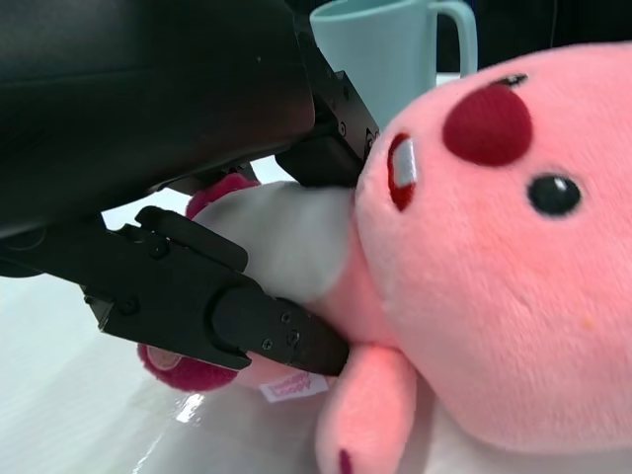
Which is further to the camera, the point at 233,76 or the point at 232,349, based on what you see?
the point at 232,349

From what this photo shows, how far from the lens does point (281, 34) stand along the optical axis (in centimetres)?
7.9

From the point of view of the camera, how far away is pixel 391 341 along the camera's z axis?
109mm

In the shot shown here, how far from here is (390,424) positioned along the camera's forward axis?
100mm

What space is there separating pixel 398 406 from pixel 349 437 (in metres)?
0.016

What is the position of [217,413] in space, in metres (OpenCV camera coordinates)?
(-0.040, 0.069, 0.152)

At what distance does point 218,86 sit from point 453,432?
123mm

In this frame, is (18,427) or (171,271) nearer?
(171,271)

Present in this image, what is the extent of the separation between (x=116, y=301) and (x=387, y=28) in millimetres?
221

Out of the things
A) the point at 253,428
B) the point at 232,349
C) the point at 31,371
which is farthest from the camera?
the point at 31,371

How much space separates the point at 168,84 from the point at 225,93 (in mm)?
11

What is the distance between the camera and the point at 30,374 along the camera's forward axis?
0.615 feet

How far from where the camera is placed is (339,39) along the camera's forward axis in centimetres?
24.0

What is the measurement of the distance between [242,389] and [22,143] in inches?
5.18

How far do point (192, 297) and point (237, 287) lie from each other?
11mm

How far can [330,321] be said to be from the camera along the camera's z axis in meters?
0.114

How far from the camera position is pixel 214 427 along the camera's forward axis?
148 mm

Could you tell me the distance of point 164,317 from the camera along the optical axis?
8.0 cm

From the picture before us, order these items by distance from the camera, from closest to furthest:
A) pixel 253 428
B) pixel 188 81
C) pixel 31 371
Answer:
pixel 188 81 < pixel 253 428 < pixel 31 371

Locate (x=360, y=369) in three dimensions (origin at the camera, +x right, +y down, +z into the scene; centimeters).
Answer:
(1.1, 3.7, 10.8)

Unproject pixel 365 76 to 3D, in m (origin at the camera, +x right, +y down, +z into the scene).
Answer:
(0.028, -0.102, 0.247)

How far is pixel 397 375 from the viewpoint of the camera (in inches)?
4.23

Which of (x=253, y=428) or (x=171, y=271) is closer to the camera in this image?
(x=171, y=271)
